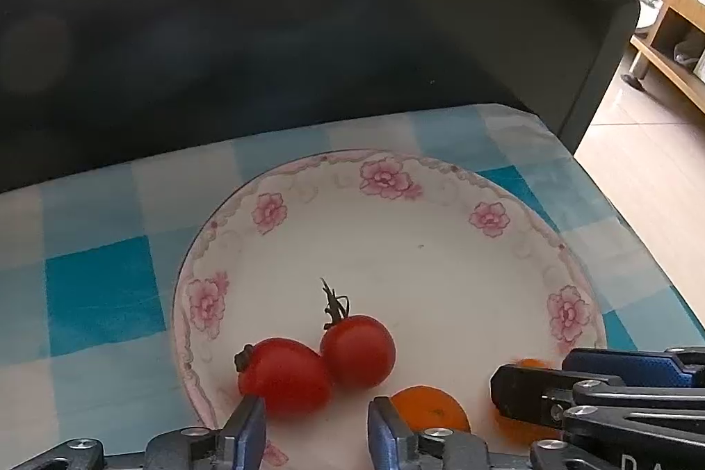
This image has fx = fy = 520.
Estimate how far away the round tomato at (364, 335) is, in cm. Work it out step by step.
Physical span ≈ 2.7 cm
Endpoints: (324, 334), (391, 337)
Apparent span = √((391 - 324)² + (337 - 334)²) = 67 px
Distance = focal length · physical span / apparent span = 520 · 2.7 / 67 = 21.0 cm
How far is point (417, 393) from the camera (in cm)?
18.4
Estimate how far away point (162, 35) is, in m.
0.218
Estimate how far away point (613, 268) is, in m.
0.275
